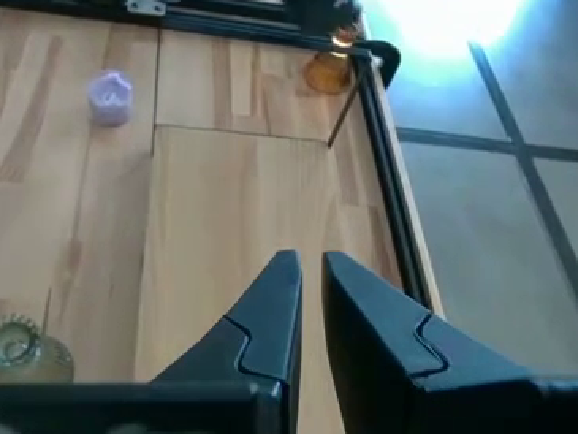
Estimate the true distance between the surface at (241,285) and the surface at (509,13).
The estimated distance from the surface at (509,13) to the surface at (241,285) is 111 inches.
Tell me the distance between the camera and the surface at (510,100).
Measured from the camera, the surface at (510,100) is 90 inches away.
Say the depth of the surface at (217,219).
In this image, the depth of the surface at (217,219) is roughly 20 inches.
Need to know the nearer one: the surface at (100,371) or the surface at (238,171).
Out of the surface at (100,371) and the surface at (238,171), closest to the camera is the surface at (100,371).
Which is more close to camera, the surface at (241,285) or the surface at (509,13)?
For the surface at (241,285) versus the surface at (509,13), closer to the camera is the surface at (241,285).
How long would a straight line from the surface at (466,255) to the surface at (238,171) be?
The actual distance between the surface at (466,255) and the surface at (238,171) is close to 53 inches.
